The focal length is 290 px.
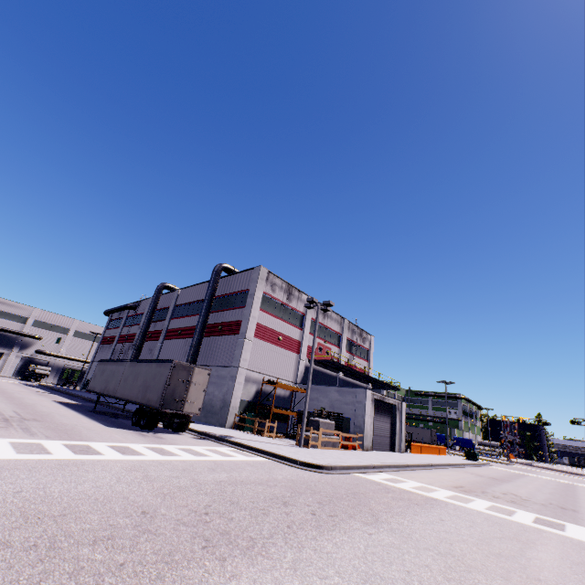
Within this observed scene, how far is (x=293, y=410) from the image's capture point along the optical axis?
29828 millimetres

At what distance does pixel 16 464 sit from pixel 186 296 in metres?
31.7

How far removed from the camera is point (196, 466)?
9.94m

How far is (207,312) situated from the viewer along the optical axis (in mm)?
29875

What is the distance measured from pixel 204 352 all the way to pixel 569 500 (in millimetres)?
29088

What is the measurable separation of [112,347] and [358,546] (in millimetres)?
51399

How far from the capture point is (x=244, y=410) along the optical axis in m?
25.6

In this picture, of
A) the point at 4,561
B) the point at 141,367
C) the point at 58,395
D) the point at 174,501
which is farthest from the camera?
the point at 58,395

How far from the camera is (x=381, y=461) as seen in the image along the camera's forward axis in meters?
18.8

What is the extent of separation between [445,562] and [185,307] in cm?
3565

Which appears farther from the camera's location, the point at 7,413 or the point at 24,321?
the point at 24,321

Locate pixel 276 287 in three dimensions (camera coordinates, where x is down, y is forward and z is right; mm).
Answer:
(-527, 30688, -1678)

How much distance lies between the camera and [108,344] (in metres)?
49.8

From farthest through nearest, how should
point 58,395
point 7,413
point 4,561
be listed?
1. point 58,395
2. point 7,413
3. point 4,561

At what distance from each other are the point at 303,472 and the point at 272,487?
148 inches

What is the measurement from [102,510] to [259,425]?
2263 centimetres

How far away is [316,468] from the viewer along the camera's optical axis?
13.0m

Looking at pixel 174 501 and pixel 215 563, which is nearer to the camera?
pixel 215 563

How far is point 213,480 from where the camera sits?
8.59 metres

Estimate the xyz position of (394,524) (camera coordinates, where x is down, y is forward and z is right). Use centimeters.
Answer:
(583, 736, 256)

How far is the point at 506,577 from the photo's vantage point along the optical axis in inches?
212

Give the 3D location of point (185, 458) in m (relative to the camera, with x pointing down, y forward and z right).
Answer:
(6.22, 10.96, -4.02)

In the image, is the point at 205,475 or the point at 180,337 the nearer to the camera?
the point at 205,475
